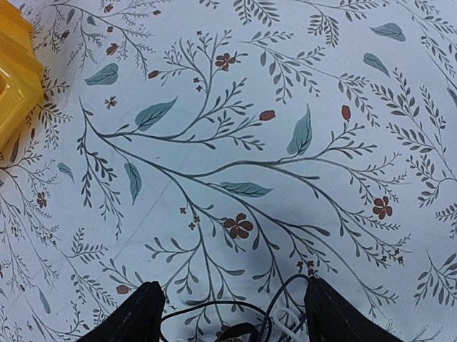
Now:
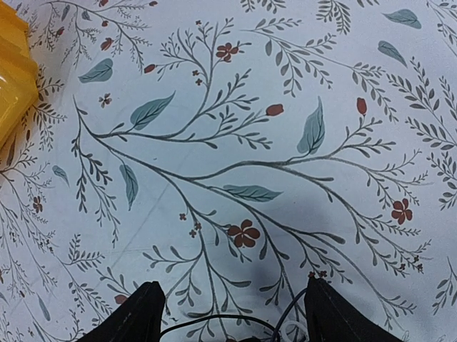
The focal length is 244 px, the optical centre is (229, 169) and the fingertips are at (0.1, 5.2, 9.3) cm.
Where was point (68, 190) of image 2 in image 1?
[73, 186]
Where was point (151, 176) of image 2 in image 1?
[154, 173]
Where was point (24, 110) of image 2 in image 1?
[29, 109]
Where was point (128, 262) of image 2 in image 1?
[131, 253]
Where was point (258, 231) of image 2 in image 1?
[252, 224]
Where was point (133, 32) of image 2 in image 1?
[137, 39]
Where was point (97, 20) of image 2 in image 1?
[102, 25]
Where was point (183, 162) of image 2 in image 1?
[184, 160]
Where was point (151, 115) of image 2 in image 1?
[154, 117]
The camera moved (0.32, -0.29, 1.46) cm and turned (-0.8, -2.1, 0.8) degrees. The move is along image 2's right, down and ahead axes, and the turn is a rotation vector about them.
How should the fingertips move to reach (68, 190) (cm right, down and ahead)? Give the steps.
Match in image 1: (73, 186)
Lens distortion: too large to triangulate
Estimated depth ≈ 14.6 cm
Right of the camera ≈ -11.4 cm
Down from the camera ≈ 1.5 cm
From the fingertips = (right, down, depth) − fingertips = (-11.4, 1.5, 14.6) − (0.1, 5.2, 9.3) = (-11.5, -3.7, 5.3) cm
If I closed now, would that point be between the fingertips? no
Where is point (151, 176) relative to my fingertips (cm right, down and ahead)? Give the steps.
Match in image 1: (154, 173)
Lens distortion: small
With the camera's turn undone = (154, 173) rotated by (0.8, 2.1, -0.8) degrees = (164, 171)
Shift in x = 164 − 151 = 13 px
Pixels from centre = 164 − 229 = -65 px
Depth = (focal length × move right − pixels from centre × move ahead) ÷ shift = (244 × 0.32 − (-65) × 1.46) ÷ 13 = (78.08 − (-94.9)) ÷ 13 = 172.98 ÷ 13 = 13.3 cm
Right of the camera ≈ -4.5 cm
Down from the camera ≈ 0.4 cm
From the fingertips = (right, down, depth) − fingertips = (-4.5, 0.4, 13.3) − (0.1, 5.2, 9.3) = (-4.6, -4.8, 4.0) cm
If I closed now, would that point be between the fingertips? no
